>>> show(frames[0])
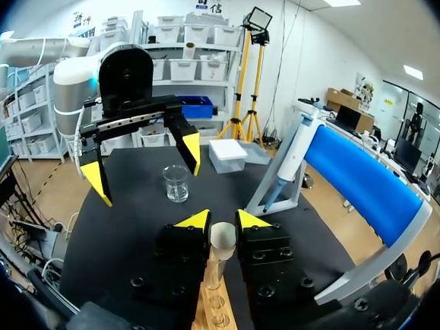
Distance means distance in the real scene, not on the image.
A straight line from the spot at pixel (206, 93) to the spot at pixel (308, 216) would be 212 centimetres long.
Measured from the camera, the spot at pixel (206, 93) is 211 centimetres away.
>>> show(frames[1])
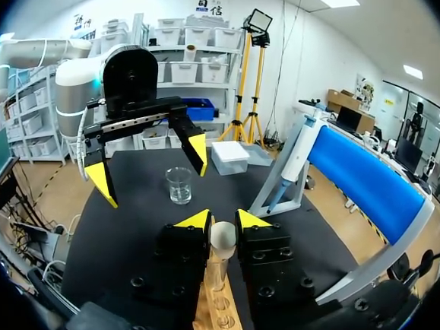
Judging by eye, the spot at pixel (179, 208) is 41 centimetres from the camera.
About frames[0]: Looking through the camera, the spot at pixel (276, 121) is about 259 centimetres away.
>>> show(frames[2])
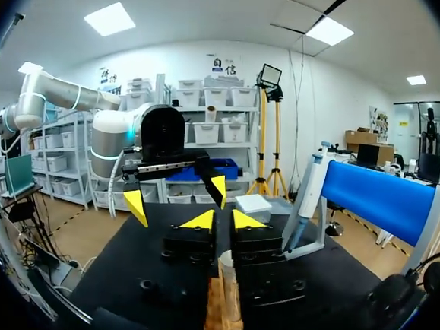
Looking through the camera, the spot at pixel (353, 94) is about 237 centimetres away.
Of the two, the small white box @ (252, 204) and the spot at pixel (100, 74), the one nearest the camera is the small white box @ (252, 204).
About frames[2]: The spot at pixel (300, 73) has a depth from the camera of 221 centimetres.
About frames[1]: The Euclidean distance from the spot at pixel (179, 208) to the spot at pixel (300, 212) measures 34 centimetres.
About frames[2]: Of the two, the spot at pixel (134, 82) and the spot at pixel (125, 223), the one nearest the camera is the spot at pixel (125, 223).
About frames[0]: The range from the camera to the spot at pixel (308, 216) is 40 centimetres.
